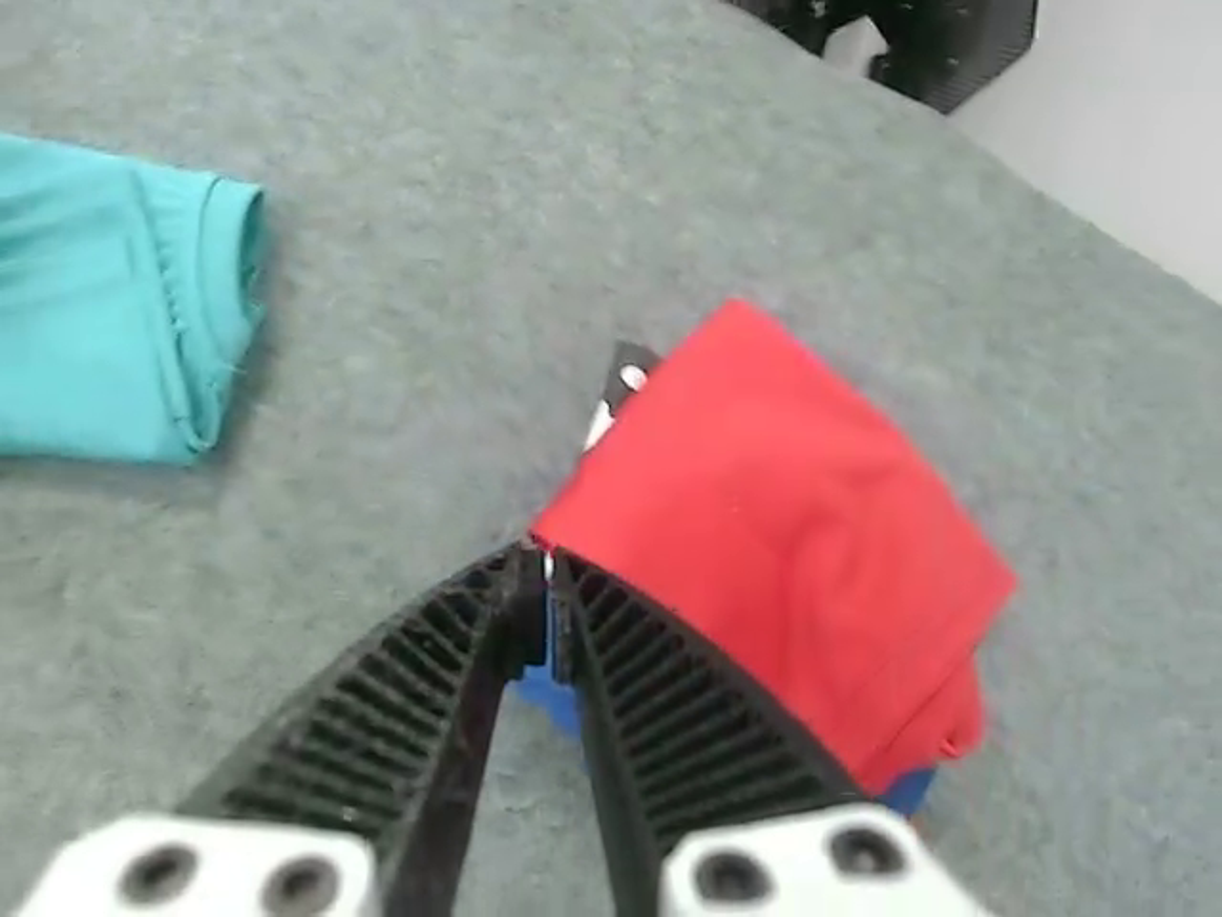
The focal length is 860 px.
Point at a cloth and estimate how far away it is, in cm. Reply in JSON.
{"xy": [128, 258], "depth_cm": 31.6}
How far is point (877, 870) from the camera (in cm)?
7.6
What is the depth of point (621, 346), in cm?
37.8
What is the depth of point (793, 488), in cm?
30.7
